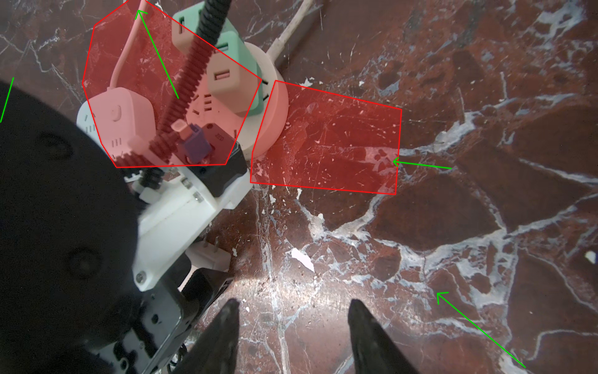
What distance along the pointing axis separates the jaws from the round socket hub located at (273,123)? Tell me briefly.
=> Estimated 0.134 meters.
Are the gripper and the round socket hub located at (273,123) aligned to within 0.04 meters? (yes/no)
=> No.
